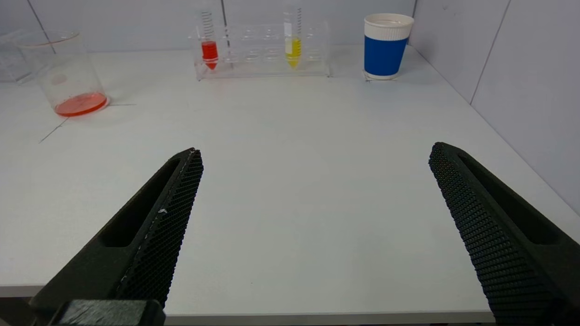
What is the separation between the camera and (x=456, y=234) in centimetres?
25.7

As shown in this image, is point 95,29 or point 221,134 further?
point 95,29

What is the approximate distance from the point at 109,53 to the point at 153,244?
75.9 centimetres

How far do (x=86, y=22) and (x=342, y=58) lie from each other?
0.554 metres

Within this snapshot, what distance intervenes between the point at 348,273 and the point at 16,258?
277mm

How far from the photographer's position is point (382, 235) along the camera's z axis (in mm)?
260

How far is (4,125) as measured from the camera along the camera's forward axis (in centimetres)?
43.6

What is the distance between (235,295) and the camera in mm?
221

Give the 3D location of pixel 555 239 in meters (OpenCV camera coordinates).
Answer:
(0.067, 0.019, 0.074)

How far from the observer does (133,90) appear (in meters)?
0.515

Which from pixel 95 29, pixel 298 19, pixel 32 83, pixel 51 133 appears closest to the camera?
pixel 51 133

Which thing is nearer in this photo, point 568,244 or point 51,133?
point 568,244

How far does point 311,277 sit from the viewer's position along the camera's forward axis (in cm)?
23.1

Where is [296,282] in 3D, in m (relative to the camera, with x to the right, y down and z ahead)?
(0.005, 0.091, 0.228)

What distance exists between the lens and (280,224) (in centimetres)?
27.3

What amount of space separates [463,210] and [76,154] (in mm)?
422

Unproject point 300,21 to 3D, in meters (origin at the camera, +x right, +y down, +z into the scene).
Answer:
(0.017, -0.231, 0.493)

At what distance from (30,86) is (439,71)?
2.397 ft

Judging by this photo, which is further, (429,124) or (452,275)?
(429,124)

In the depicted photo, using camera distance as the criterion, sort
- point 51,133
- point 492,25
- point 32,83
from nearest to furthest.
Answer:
point 492,25 → point 51,133 → point 32,83

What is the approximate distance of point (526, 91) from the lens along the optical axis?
0.328 meters

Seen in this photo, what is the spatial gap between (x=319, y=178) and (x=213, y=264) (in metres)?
0.138

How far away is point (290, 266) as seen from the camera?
9.43 inches
